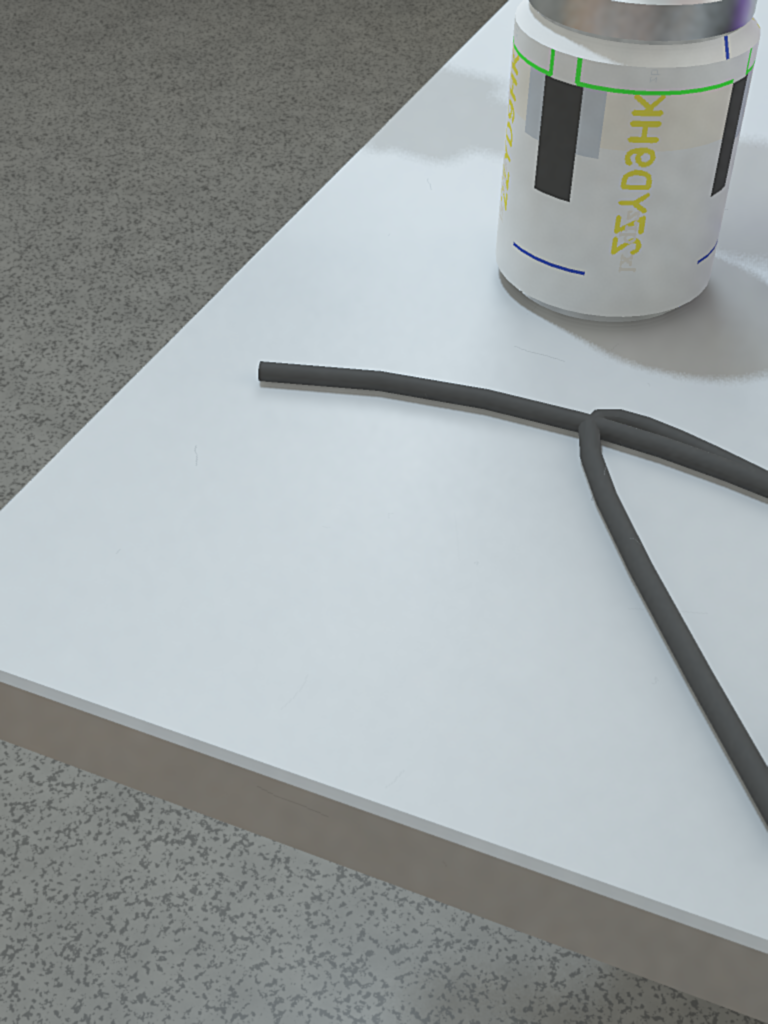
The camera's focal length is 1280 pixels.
sensor-to-surface at 617,414 distance	410 millimeters
viewer distance to the surface at 236,118	2373 millimeters
the surface at 20,113 distance to camera	2374 millimeters
Euclidean distance the surface at 377,365 to the surface at 617,414	85 millimeters
distance from camera to the surface at 691,447	397 millimeters
the surface at 377,365 depth (from camera)	441 millimeters
the surface at 713,63 distance from lens	401 millimeters
